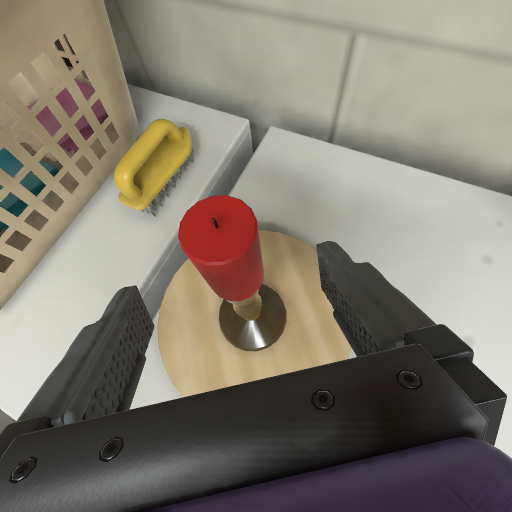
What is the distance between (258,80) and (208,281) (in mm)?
434

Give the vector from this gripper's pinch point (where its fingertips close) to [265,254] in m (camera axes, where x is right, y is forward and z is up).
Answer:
(0.025, 0.208, 0.018)

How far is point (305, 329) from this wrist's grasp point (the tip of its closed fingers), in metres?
0.193

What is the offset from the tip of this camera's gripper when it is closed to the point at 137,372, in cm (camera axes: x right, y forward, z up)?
(-3.9, -3.1, -3.4)

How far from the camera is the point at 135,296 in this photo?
0.141 meters

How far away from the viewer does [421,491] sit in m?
0.040

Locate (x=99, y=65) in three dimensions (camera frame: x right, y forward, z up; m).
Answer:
(-0.203, 0.366, 0.248)

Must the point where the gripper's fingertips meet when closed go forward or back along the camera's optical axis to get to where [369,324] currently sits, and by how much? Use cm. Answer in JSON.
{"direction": "back", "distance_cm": 6.3}

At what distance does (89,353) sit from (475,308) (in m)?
0.415

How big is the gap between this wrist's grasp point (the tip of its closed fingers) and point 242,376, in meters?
0.191

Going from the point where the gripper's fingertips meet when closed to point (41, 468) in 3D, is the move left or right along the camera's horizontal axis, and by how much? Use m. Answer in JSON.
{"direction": "left", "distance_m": 0.030}

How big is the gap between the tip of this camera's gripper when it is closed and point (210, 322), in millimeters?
193

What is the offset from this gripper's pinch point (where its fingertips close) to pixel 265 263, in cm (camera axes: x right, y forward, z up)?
(2.5, 20.3, 0.7)

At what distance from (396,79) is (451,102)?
0.077 meters

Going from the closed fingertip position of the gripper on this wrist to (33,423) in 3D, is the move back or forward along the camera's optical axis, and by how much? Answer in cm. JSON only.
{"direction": "back", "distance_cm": 7.6}

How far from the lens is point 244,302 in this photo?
0.210 meters

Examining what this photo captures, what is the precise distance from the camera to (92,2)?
326 millimetres

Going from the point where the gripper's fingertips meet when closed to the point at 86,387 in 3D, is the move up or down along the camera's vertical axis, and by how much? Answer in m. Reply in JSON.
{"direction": "down", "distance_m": 0.025}

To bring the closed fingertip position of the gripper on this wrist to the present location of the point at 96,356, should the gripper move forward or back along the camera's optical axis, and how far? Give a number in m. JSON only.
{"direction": "back", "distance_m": 0.052}

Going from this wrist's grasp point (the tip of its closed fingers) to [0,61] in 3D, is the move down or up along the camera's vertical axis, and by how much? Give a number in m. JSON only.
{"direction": "up", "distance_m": 0.202}
